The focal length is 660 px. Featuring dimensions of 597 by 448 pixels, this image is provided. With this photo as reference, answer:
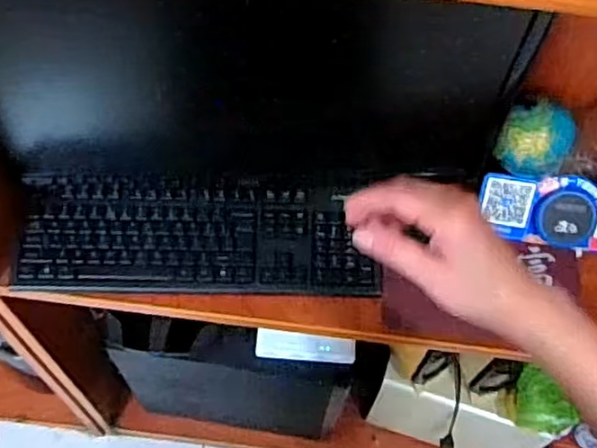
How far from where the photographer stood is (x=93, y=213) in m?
0.805

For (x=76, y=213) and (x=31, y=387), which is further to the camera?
(x=31, y=387)

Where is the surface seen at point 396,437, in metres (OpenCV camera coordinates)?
(0.198, 0.430, 1.315)

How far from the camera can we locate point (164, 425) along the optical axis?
133.8cm

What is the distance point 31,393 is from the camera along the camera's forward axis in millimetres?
1332

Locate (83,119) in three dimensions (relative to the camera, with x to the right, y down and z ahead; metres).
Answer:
(-0.270, -0.131, 0.830)

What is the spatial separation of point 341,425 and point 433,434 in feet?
0.613

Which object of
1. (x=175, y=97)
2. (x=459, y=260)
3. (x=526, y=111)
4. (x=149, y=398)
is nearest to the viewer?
(x=459, y=260)

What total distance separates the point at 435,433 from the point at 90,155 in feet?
2.860

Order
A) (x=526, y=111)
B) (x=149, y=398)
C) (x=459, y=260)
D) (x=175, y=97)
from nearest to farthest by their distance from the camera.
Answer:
(x=459, y=260), (x=526, y=111), (x=175, y=97), (x=149, y=398)

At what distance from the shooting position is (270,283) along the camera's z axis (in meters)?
0.795

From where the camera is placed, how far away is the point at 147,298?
79.0 cm

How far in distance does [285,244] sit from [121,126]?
0.840 feet

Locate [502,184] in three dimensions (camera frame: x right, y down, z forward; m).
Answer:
(0.257, -0.049, 0.820)

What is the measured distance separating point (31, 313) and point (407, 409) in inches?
29.42

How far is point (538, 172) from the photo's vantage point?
30.47 inches

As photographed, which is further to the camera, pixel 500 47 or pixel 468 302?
pixel 500 47

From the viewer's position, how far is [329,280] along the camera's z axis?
799 mm

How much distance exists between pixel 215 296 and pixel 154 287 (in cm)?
7.3

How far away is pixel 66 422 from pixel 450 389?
78.1cm

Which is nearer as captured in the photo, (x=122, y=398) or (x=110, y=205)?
(x=110, y=205)

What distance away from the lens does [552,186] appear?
810 millimetres

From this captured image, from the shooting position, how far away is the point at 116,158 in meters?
0.825
